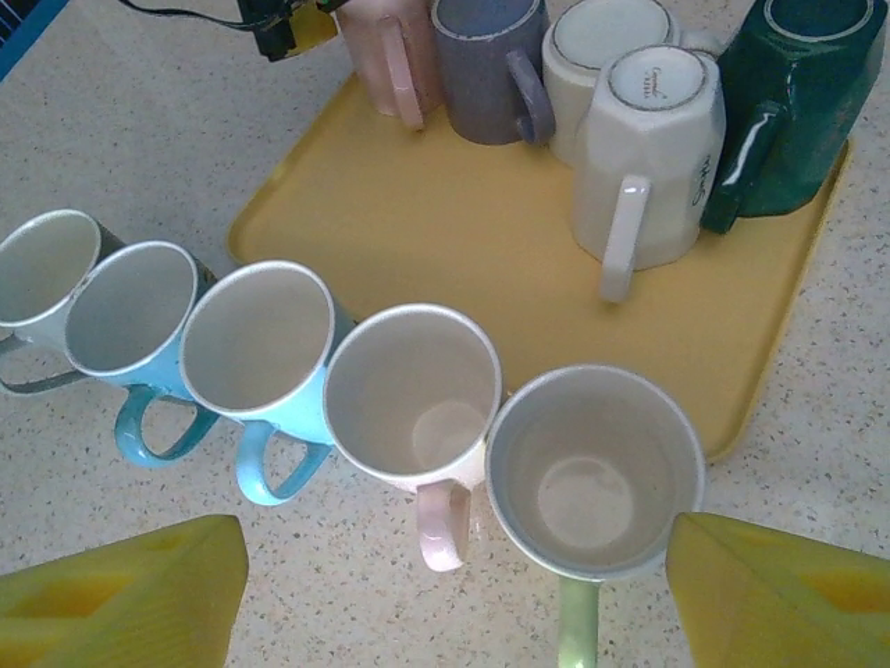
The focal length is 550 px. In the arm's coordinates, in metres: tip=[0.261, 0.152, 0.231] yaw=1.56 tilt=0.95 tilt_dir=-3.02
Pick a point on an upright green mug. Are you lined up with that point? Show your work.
Upright green mug: pixel (591, 473)
Going straight down, the gripper lands at: (535, 594)
Error right in the image ≈ 0.035 m
Error up in the image ≈ 0.060 m
Image right, in the arm's axes = (cos(yaw), sin(yaw)) = (cos(1.56), sin(1.56)) = (0.011, 1.000)
Image up, in the arm's axes = (-sin(yaw), cos(yaw)) = (-1.000, 0.011)
Move = error right × image right + error up × image up = 0.035 × (0.011, 1.000) + 0.060 × (-1.000, 0.011) = (-0.060, 0.036) m
Target = tip + move = (0.261, 0.152) + (-0.060, 0.036) = (0.201, 0.188) m
Distance to move = √((-0.060)² + 0.036²) = 0.070 m
Lined up (within 0.02 m)? 0.070 ≥ 0.02, so no
